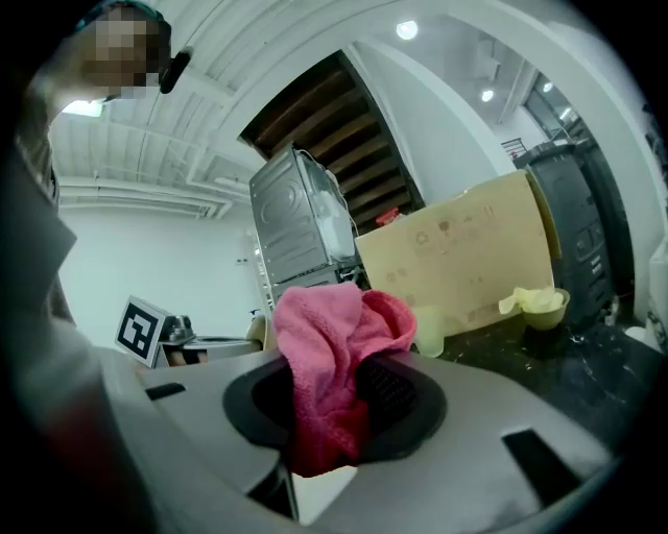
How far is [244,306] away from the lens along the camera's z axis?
6.976ft

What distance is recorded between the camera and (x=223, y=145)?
115.7cm

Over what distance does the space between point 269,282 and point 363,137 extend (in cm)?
166.0

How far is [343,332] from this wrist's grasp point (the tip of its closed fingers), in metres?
0.023

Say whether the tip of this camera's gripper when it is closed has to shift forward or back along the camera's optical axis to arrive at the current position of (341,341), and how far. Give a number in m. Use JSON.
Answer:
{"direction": "back", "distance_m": 0.019}

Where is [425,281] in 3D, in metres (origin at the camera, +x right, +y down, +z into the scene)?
(0.226, 0.043, 0.359)

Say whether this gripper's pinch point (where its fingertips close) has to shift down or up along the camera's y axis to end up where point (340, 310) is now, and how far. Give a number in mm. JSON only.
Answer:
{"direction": "up", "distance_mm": 24}

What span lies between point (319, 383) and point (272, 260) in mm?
952

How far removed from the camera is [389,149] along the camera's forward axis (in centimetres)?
142.1

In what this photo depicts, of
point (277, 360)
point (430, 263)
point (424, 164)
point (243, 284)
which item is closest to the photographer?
point (277, 360)

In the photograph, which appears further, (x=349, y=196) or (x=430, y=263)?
(x=349, y=196)

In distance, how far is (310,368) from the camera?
7.6 centimetres

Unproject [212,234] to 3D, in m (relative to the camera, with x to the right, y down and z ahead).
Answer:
(-1.848, -0.451, 2.011)

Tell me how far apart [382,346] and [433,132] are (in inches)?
45.18

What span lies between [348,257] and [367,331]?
779 millimetres

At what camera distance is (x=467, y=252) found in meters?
0.307

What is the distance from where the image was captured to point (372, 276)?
0.421 m

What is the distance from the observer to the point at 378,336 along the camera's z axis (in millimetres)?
96

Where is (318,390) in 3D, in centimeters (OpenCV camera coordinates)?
(-0.9, 7.5, 7.8)

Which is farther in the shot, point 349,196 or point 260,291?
point 260,291

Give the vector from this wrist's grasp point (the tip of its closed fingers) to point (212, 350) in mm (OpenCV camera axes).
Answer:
(-141, 53, 41)

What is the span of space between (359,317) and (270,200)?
40.66 inches

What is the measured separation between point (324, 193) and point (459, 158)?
772 millimetres

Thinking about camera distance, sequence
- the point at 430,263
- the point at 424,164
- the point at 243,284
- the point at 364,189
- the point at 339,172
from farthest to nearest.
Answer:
the point at 243,284
the point at 364,189
the point at 339,172
the point at 424,164
the point at 430,263

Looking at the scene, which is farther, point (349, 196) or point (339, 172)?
point (349, 196)

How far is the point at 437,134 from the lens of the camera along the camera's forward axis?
63.6cm

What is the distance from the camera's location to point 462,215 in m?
0.301
